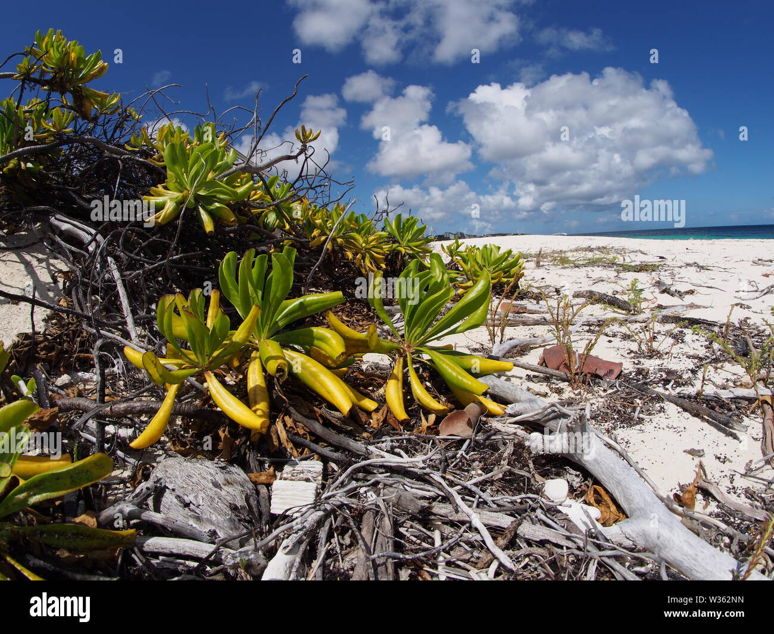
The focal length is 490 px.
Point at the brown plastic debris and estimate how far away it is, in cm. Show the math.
Position in the image: (587, 368)
Endpoints: (542, 355), (621, 371)
Apparent span = √((621 - 542)² + (371 - 355)²) = 81 px
Physical span ≈ 15.3 cm
Depth = focal length × physical span / apparent span = 490 × 15.3 / 81 = 92.6 cm
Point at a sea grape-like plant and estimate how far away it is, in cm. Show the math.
Position in the image: (291, 342)
Endpoints: (234, 252), (342, 412)
Apparent span = √((342 - 234)² + (412 - 252)²) = 193 px
Physical span ≈ 28.2 cm
Depth = focal length × physical span / apparent span = 490 × 28.2 / 193 = 71.6 cm
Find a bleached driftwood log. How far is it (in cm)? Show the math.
Position in the image: (627, 492)
Endpoints: (485, 376), (764, 578)
Apparent span = √((764 - 485)² + (578 - 376)²) = 344 px
Physical span ≈ 39.6 cm
Depth = focal length × physical span / apparent span = 490 × 39.6 / 344 = 56.4 cm
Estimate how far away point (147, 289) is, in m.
0.950
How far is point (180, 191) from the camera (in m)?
0.925
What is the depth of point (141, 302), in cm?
96.9
